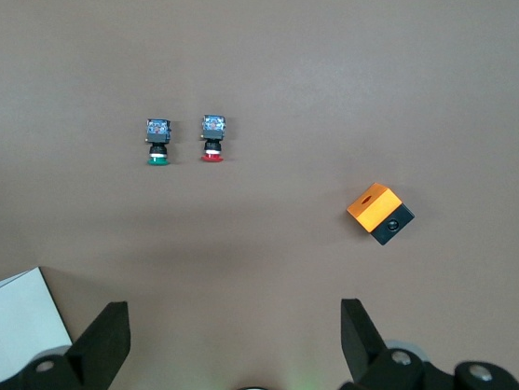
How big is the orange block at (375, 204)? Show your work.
Physical size ≈ 7.0 cm
Edges: (359, 220), (391, 190)
Apparent size = √((391 − 359)² + (220 − 190)²) = 44 px
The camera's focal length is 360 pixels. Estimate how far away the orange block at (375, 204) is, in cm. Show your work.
Distance = focal length × physical size / apparent size = 360 × 7.0 / 44 = 57.3 cm
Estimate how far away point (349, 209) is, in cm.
64.2
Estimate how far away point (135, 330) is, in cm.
69.2
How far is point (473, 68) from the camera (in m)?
0.620
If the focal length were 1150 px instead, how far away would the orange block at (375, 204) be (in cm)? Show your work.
Distance = focal length × physical size / apparent size = 1150 × 7.0 / 44 = 183.0 cm
